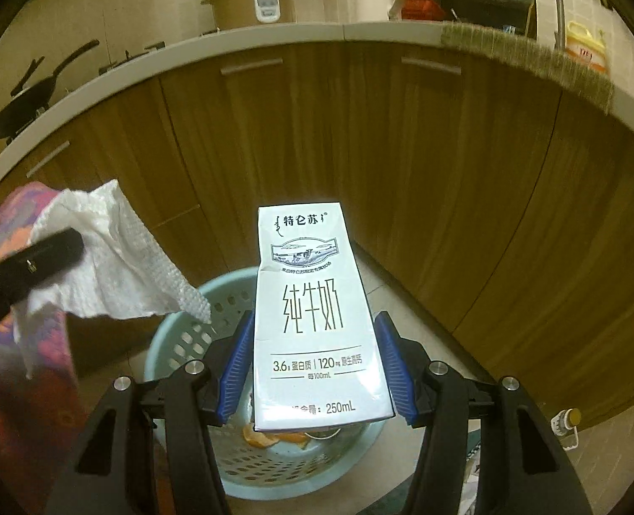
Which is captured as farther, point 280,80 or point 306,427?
point 280,80

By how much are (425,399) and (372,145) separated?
0.670m

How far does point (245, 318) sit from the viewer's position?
0.351 ft

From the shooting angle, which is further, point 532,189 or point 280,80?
point 280,80

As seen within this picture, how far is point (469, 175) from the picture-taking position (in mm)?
415

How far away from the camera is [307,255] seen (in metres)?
0.136

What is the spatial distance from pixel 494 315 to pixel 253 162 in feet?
2.273

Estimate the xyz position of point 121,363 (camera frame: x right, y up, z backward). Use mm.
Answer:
(-717, -389, -685)

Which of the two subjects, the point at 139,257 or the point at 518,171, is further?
the point at 518,171

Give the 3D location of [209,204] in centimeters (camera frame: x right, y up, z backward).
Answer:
(-27.3, 13.5, -60.6)

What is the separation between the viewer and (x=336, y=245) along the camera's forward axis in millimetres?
139

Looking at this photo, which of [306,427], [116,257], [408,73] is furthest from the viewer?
[408,73]

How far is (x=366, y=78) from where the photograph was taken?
51.0 centimetres

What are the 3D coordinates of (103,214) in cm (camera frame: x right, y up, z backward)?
(-11.7, 2.4, -10.5)

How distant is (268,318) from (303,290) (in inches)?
0.84

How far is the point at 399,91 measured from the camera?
455 mm

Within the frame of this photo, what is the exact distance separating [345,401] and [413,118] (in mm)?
553

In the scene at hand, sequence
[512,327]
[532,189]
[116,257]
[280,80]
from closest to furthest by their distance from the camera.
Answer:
[116,257]
[532,189]
[512,327]
[280,80]

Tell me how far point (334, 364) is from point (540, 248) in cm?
45.3

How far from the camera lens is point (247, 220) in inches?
27.79

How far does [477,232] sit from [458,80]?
0.303 meters

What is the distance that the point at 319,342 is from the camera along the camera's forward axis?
10.2 cm

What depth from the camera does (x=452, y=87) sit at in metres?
0.343
